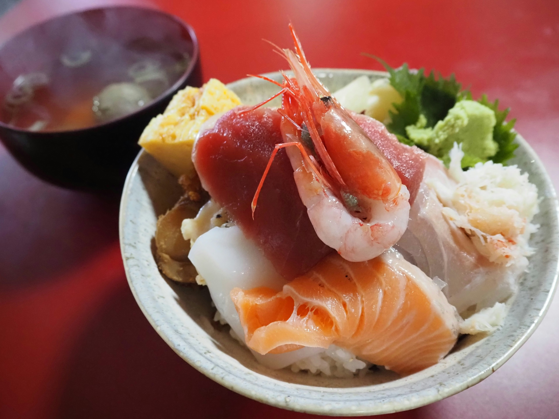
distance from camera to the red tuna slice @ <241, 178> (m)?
around 0.177 metres
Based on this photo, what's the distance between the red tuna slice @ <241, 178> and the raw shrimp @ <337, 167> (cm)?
around 3.6 centimetres
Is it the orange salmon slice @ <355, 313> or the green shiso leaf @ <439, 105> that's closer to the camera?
the orange salmon slice
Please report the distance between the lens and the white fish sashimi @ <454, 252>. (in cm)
around 17.5 centimetres
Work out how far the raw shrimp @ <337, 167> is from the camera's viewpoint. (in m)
around 0.158 metres
